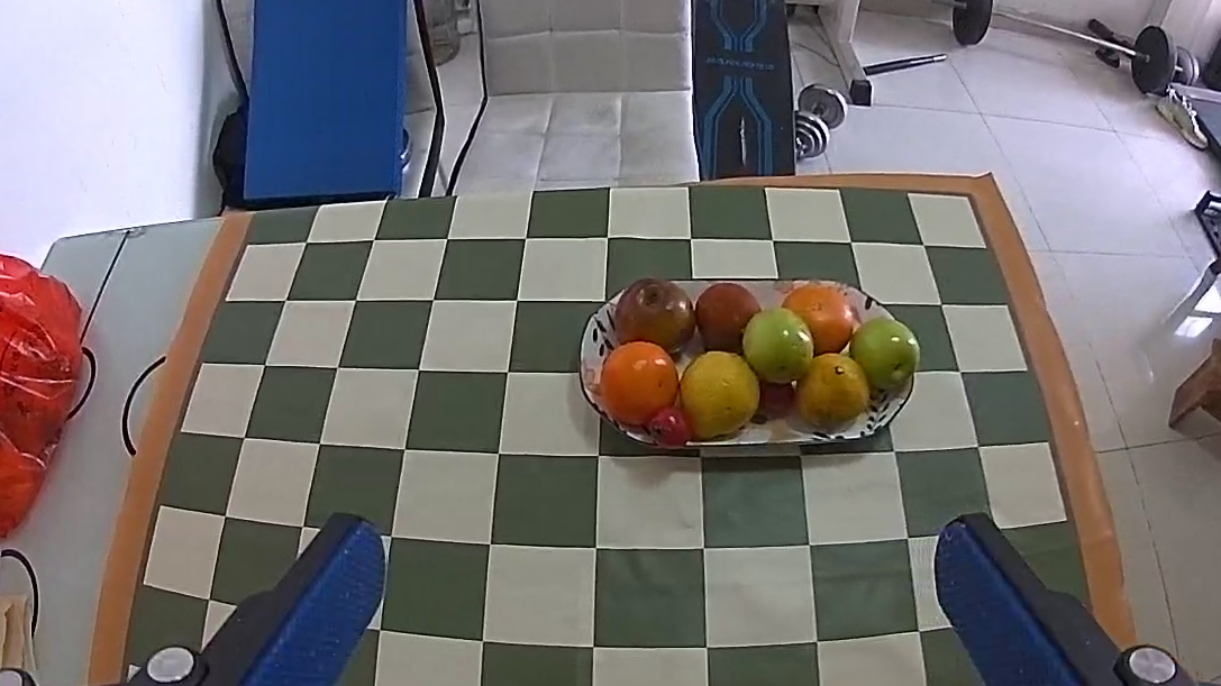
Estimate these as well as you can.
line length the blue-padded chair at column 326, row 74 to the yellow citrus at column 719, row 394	91 centimetres
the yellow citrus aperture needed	6 centimetres
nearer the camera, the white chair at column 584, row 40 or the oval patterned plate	the oval patterned plate
